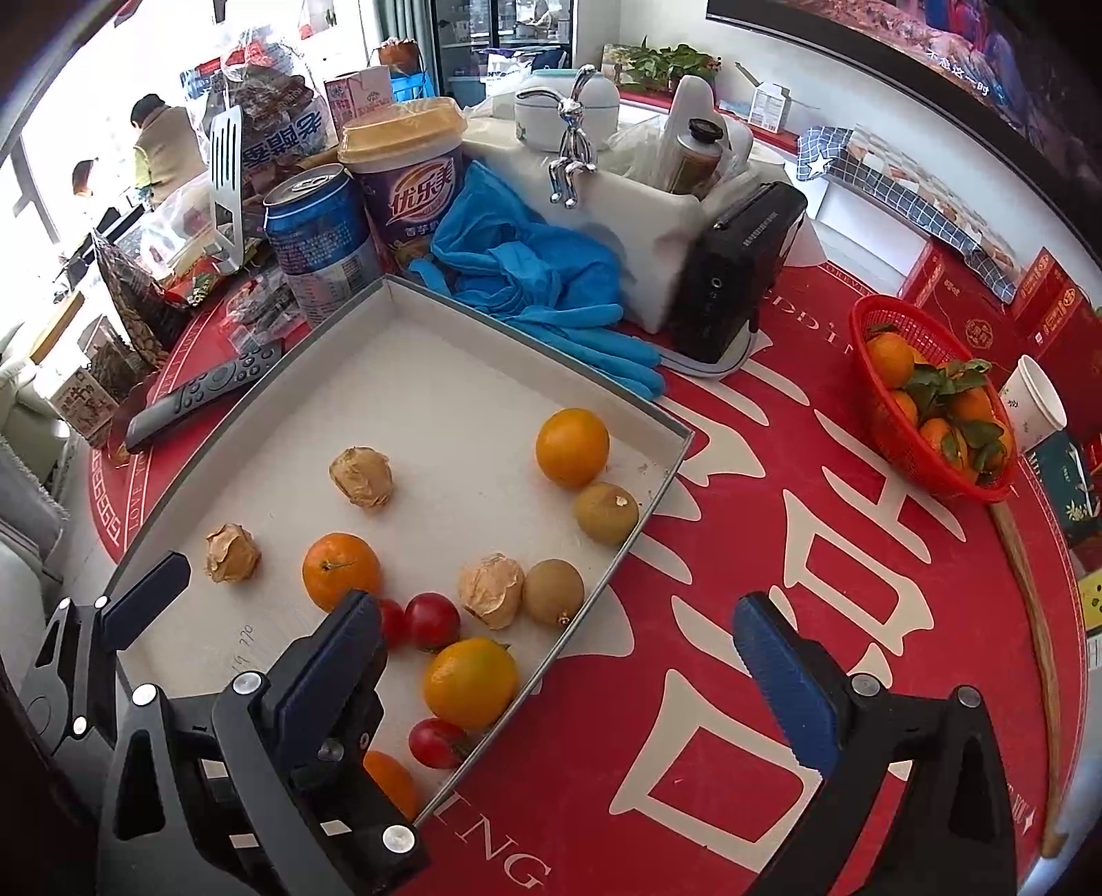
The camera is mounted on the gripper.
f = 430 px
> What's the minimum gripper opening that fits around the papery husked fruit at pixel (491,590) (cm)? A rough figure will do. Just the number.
3
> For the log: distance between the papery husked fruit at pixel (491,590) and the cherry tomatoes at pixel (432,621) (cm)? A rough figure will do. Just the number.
3
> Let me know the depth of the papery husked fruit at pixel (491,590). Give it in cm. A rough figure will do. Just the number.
16
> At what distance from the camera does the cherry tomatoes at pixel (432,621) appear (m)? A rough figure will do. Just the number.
0.15
